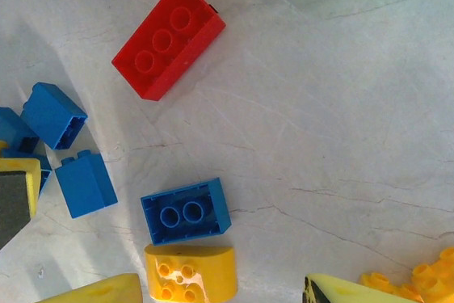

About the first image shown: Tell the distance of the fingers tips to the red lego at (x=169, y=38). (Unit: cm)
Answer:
Estimated at 14.5 cm.
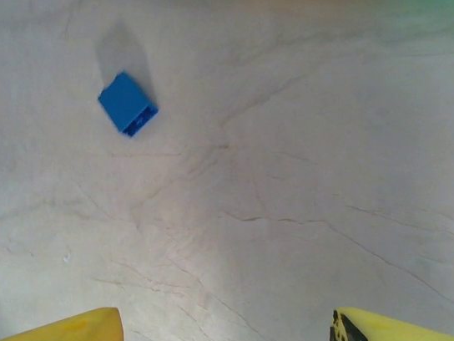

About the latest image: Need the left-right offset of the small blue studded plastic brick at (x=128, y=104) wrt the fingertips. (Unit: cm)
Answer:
7.2 cm left to line up with the small blue studded plastic brick at (x=128, y=104).
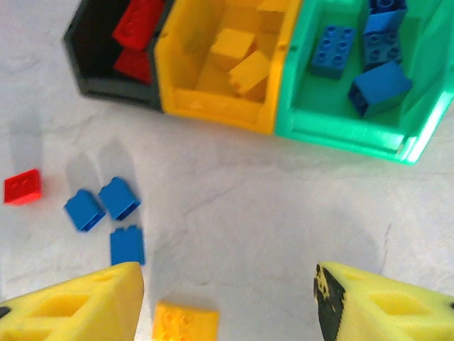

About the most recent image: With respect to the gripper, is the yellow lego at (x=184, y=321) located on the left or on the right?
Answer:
Left, that's it.
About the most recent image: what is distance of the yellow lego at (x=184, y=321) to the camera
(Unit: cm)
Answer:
Depth: 24.8 cm.
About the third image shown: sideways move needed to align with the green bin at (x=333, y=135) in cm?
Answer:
It comes to 9.4 cm right.
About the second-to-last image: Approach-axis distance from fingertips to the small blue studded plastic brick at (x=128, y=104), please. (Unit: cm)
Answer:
18.3 cm from the fingertips.
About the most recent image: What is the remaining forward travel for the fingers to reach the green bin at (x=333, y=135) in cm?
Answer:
About 16.4 cm.
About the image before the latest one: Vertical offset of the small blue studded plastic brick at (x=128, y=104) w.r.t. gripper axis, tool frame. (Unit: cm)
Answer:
2.9 cm up.
